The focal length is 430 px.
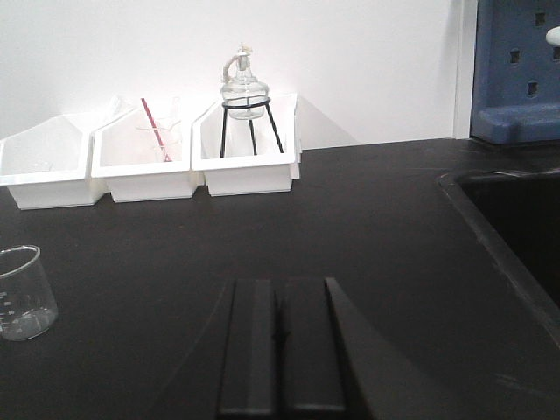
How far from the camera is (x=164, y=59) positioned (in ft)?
2.671

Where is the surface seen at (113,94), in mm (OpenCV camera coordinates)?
(-323, -200, 845)

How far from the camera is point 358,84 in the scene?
0.828 meters

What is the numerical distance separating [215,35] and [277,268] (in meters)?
0.495

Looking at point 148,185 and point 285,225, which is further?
point 148,185

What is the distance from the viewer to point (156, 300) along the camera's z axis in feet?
1.484

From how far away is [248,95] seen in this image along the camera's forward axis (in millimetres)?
674

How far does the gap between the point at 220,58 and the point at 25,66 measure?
14.71 inches

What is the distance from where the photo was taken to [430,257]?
1.584ft

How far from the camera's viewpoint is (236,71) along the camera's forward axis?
2.260 ft

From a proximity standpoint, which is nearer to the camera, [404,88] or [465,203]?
[465,203]

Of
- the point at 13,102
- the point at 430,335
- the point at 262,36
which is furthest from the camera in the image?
the point at 13,102

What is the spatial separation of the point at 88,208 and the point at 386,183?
470mm

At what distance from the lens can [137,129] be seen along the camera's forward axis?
0.797 m

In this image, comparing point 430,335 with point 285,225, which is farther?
point 285,225

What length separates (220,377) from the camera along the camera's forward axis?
0.076m

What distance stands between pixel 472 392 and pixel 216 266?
289mm

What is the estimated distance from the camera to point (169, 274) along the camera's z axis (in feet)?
1.626

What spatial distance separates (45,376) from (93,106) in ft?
2.008

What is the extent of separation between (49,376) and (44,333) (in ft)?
0.213

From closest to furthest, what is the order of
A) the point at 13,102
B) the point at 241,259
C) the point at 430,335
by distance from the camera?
the point at 430,335 < the point at 241,259 < the point at 13,102

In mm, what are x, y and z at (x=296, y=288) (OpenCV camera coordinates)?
(4, 23, 110)

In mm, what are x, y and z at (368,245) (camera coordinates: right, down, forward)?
(105, 58, 518)
